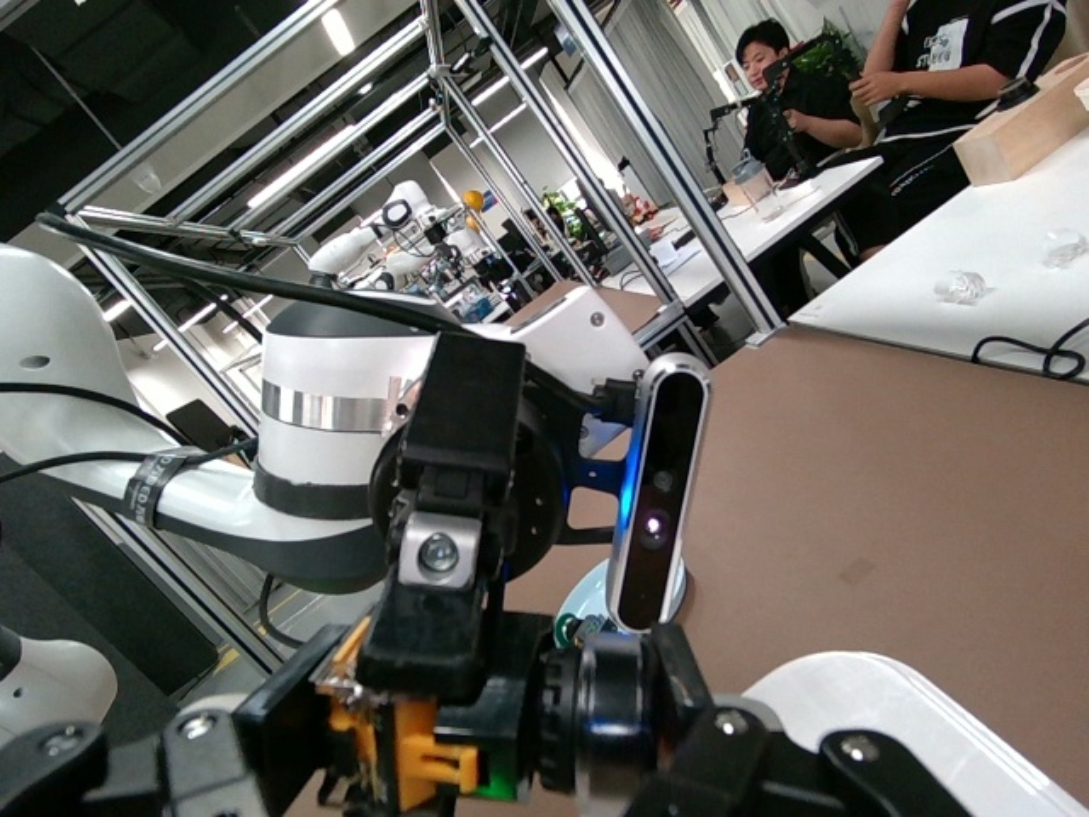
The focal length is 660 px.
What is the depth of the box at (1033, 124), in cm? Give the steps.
Physical span ≈ 9.4 cm
Edges: (1020, 106), (1052, 150)
Span in the image = √((1052 - 1020)² + (150 - 106)²) = 54 px
Distance = focal length · physical span / span in the image = 660 · 9.4 / 54 = 114.9 cm
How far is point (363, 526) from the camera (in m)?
0.29
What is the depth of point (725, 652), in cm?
62.9
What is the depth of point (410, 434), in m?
0.14
